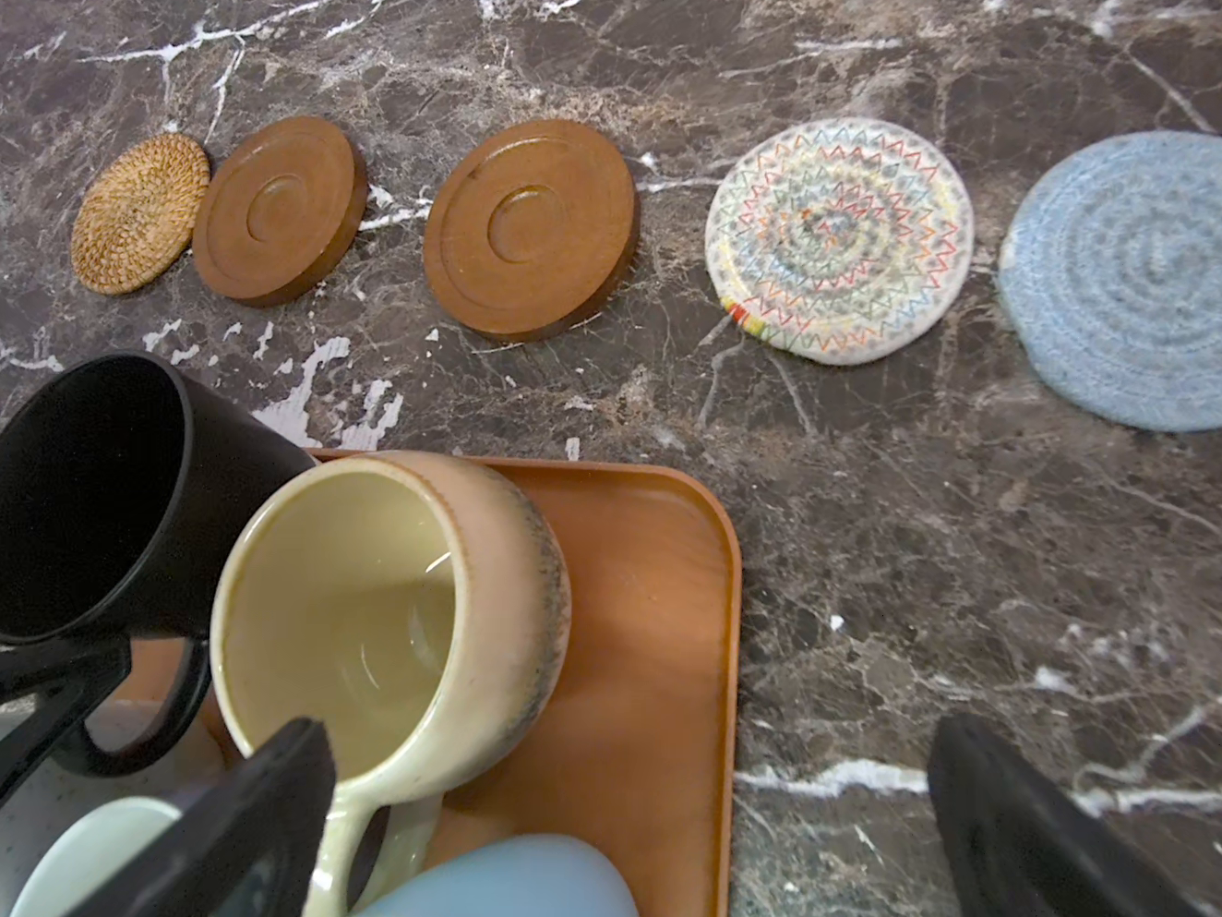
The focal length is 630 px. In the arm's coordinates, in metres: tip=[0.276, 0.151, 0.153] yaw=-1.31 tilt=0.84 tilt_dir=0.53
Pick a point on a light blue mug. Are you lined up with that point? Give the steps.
Light blue mug: at (530, 894)
Where the gripper would land if it went straight down: (729, 681)
Gap right in the image ~ -0.049 m
Gap up in the image ~ -0.046 m
Image right, in the arm's axes = (cos(yaw), sin(yaw)) = (cos(-1.31), sin(-1.31)) = (0.258, -0.966)
Image up, in the arm's axes = (-sin(yaw), cos(yaw)) = (0.966, 0.258)
Move = gap right * image right + gap up * image up = -0.049 * (0.258, -0.966) + (-0.046) * (0.966, 0.258) = (-0.057, 0.035) m
Goal = tip + move = (0.276, 0.151) + (-0.057, 0.035) = (0.219, 0.186) m
Length of the move = sqrt((-0.057)**2 + 0.035**2) = 0.067 m
Lined up (within 0.02 m)? 0.067 >= 0.02, so no
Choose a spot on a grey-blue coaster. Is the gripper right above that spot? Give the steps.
Grey-blue coaster: at (1176, 255)
Where the gripper would land if it went straight down: (729, 681)
Gap right in the image ~ 0.166 m
Gap up in the image ~ 0.132 m
Image right, in the arm's axes = (cos(yaw), sin(yaw)) = (cos(-1.31), sin(-1.31)) = (0.258, -0.966)
Image up, in the arm's axes = (-sin(yaw), cos(yaw)) = (0.966, 0.258)
Move = gap right * image right + gap up * image up = 0.166 * (0.258, -0.966) + 0.132 * (0.966, 0.258) = (0.170, -0.126) m
Goal = tip + move = (0.276, 0.151) + (0.170, -0.126) = (0.446, 0.025) m
Length of the move = sqrt(0.170**2 + (-0.126)**2) = 0.212 m
Lined up (within 0.02 m)? 0.212 >= 0.02, so no
